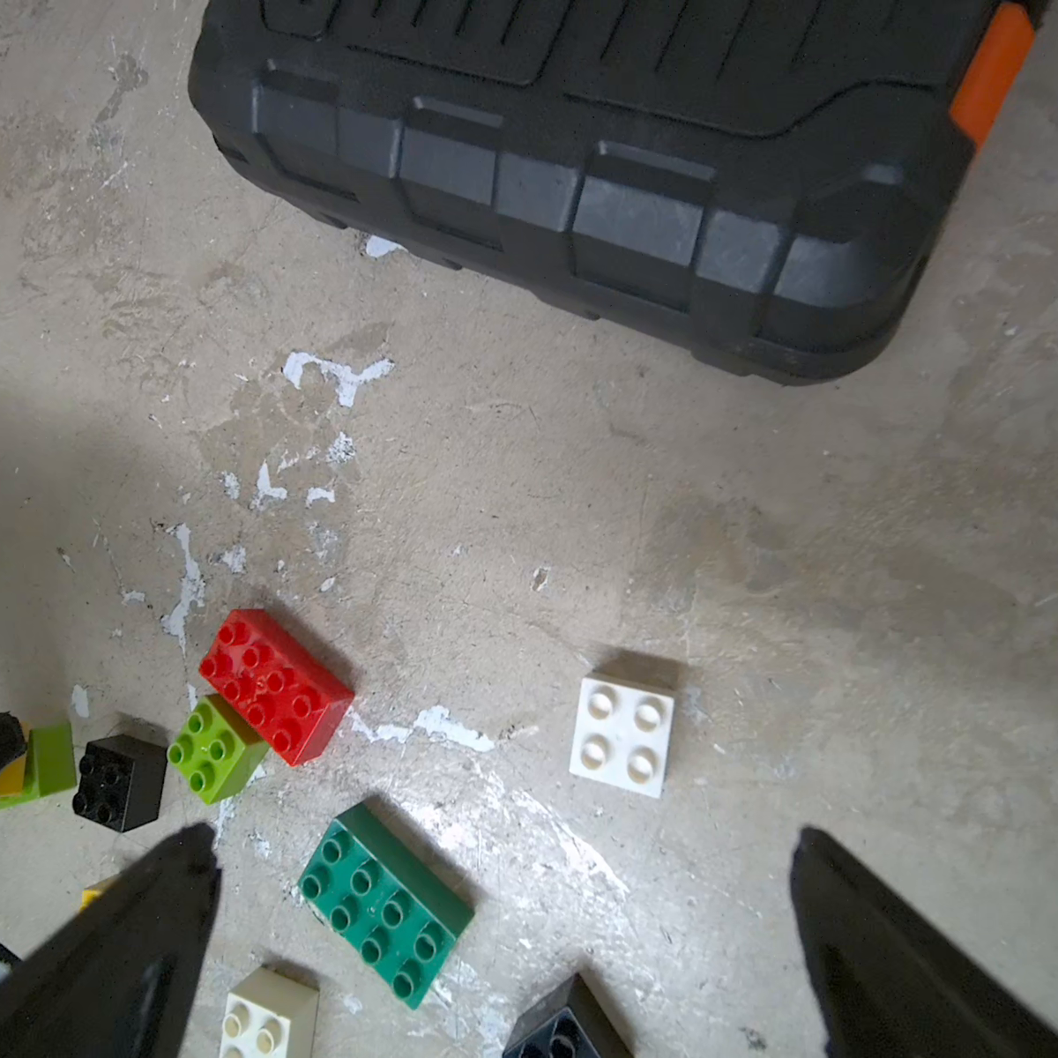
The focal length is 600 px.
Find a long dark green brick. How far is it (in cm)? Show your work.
Position in the image: (380, 897)
Opposite edges: (322, 840), (444, 962)
Size in the image = √((444 − 322)² + (962 − 840)²) = 173 px
True size ≈ 6.3 cm
Depth = focal length × true size / size in the image = 600 × 6.3 / 173 = 21.8 cm
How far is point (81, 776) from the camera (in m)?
0.282
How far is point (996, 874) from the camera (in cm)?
18.5
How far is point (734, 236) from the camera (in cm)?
15.8
